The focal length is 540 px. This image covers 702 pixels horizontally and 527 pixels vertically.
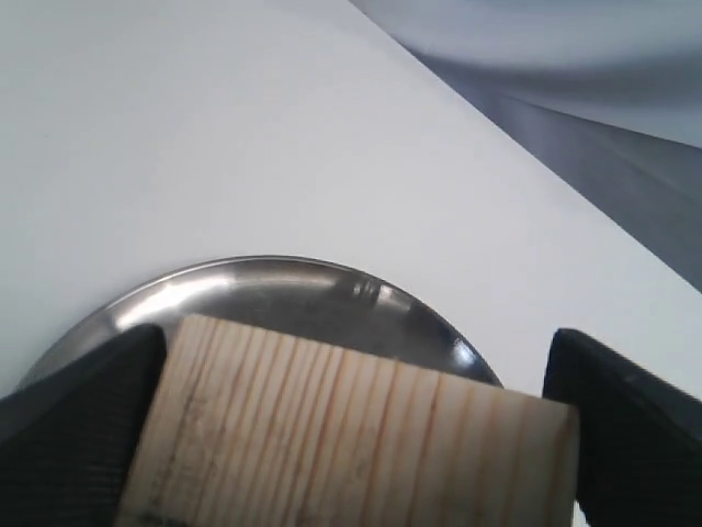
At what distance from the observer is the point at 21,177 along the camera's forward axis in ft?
1.275

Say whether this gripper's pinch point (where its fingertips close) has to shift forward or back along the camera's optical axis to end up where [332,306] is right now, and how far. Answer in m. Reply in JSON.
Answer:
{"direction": "forward", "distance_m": 0.223}

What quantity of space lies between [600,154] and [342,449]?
0.923 meters

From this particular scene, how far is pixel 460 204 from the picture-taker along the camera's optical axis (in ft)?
1.489

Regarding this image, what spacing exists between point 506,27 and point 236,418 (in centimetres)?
100.0

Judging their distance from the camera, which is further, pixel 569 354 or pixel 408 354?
pixel 408 354

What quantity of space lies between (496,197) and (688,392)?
20.1cm

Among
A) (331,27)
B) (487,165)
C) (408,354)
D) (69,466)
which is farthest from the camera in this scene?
(331,27)

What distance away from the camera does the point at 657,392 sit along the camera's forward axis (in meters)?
0.089

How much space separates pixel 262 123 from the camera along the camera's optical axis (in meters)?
0.487

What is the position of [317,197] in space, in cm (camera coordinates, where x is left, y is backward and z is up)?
(2.6, -42.9, 3.6)

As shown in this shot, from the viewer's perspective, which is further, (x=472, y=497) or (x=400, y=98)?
(x=400, y=98)

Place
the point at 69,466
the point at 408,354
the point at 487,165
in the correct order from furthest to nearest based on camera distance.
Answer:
the point at 487,165
the point at 408,354
the point at 69,466

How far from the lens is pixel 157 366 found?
114 mm

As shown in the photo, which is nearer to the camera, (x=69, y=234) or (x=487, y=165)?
(x=69, y=234)

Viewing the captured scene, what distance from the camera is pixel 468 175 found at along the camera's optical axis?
1.596ft

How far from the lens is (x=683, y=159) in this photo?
798mm

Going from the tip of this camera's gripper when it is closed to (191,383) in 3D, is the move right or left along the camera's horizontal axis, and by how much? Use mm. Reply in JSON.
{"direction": "left", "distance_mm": 29}

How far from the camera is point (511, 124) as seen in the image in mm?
1011

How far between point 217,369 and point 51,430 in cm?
2.7

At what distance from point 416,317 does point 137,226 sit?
200mm

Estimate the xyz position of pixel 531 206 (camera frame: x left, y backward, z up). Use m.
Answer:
(-0.157, -0.469, 0.030)

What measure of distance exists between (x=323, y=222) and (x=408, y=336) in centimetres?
12.0

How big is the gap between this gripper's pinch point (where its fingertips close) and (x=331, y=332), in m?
0.215

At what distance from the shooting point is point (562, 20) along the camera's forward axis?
87.5 centimetres

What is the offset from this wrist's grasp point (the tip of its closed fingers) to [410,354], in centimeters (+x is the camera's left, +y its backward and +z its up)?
(-3.5, -20.6, -3.4)

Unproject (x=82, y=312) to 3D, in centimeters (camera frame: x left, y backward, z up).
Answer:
(15.6, -31.9, -4.1)
